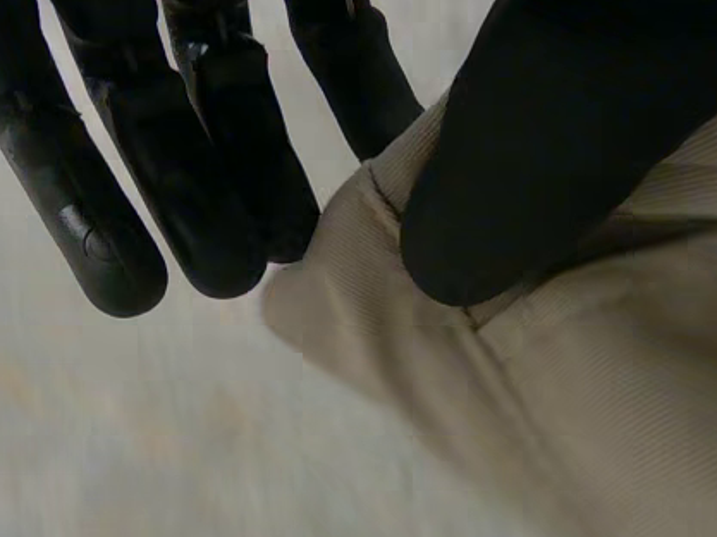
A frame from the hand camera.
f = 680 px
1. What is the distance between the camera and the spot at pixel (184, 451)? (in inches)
About 22in.
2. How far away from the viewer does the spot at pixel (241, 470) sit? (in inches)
About 21in.
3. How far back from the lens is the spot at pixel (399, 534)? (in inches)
About 21in.
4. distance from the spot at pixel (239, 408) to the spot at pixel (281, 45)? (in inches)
About 13in.
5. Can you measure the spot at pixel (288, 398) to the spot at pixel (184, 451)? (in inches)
About 4in.
